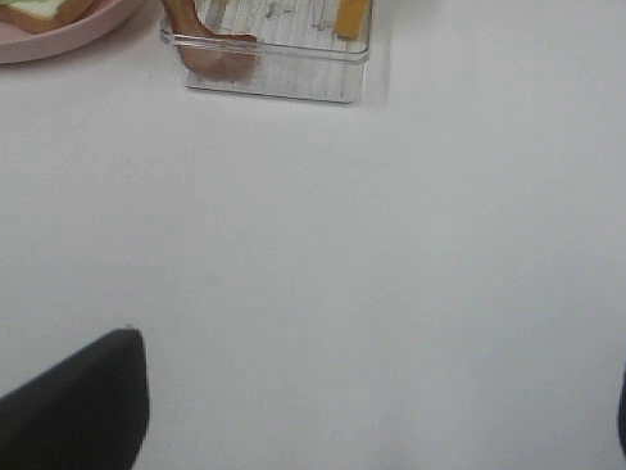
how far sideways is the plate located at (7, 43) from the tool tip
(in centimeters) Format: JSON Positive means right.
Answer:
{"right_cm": -23.5}
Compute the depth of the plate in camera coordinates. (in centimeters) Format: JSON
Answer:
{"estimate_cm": 40.9}
